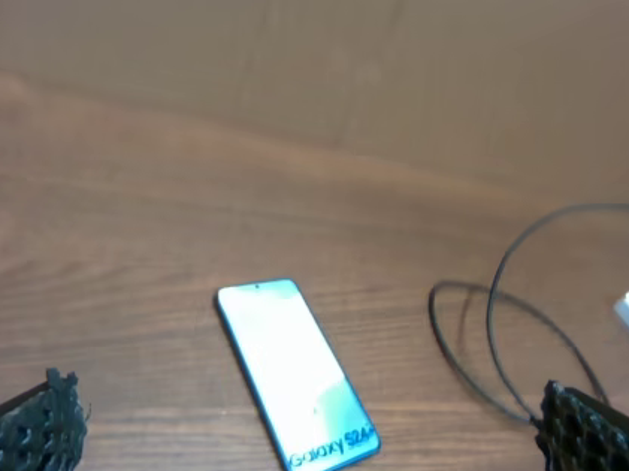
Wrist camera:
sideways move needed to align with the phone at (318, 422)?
0.3cm right

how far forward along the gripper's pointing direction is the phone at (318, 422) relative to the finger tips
17.6cm

